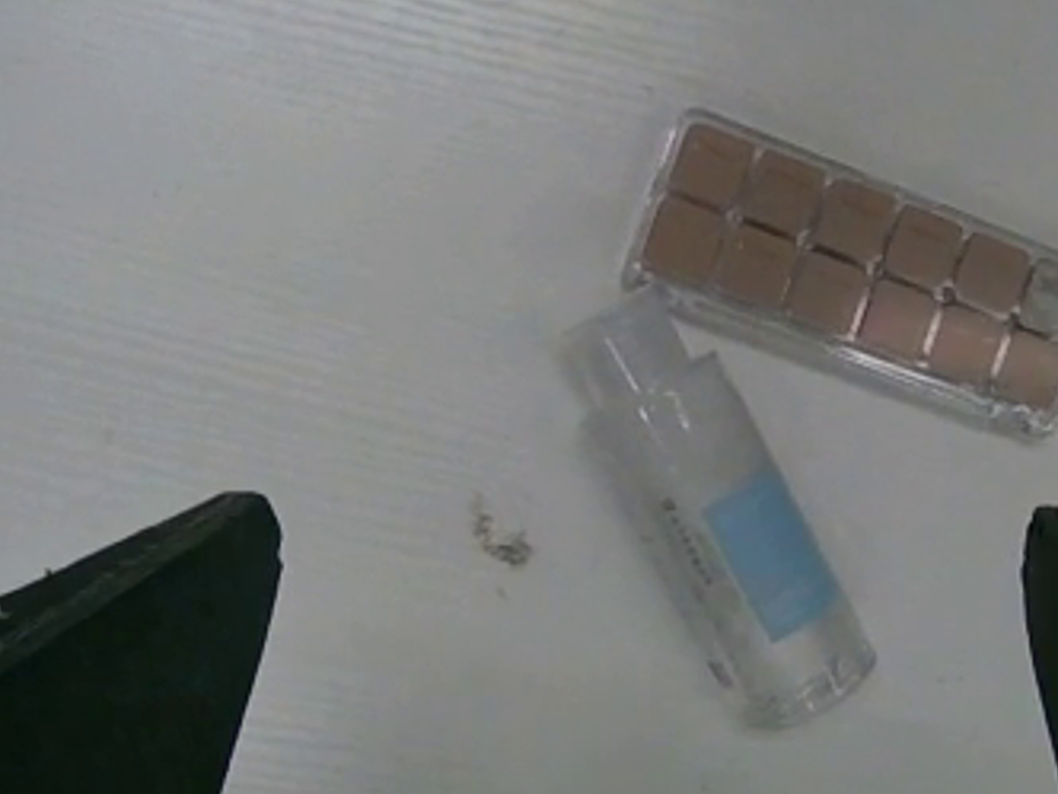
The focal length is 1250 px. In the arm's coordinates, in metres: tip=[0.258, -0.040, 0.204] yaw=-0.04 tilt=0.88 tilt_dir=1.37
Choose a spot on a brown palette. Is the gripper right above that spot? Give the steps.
Brown palette: at (769, 237)
Where the gripper would land: (533, 431)
Offset right in the image: about 0.061 m
Offset up in the image: about 0.052 m
Image right, in the arm's axes = (cos(yaw), sin(yaw)) = (cos(-0.04), sin(-0.04)) = (0.999, -0.040)
Image up, in the arm's axes = (-sin(yaw), cos(yaw)) = (0.040, 0.999)
Move = offset right * image right + offset up * image up = 0.061 * (0.999, -0.040) + 0.052 * (0.040, 0.999) = (0.063, 0.050) m
New position = tip + move = (0.258, -0.040) + (0.063, 0.050) = (0.321, 0.010) m
Length of the move = sqrt(0.063^2 + 0.050^2) = 0.080 m
Lined up (within 0.02 m)? 0.080 >= 0.02, so no
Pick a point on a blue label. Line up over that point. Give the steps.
Blue label: at (760, 530)
Where the gripper would land: (533, 431)
Offset right in the image: about 0.053 m
Offset up in the image: about -0.022 m
Image right, in the arm's axes = (cos(yaw), sin(yaw)) = (cos(-0.04), sin(-0.04)) = (0.999, -0.040)
Image up, in the arm's axes = (-sin(yaw), cos(yaw)) = (0.040, 0.999)
Move = offset right * image right + offset up * image up = 0.053 * (0.999, -0.040) + (-0.022) * (0.040, 0.999) = (0.052, -0.024) m
New position = tip + move = (0.258, -0.040) + (0.052, -0.024) = (0.310, -0.064) m
Length of the move = sqrt(0.052^2 + (-0.024)^2) = 0.057 m
Already lined up (within 0.02 m)? 0.057 >= 0.02, so no
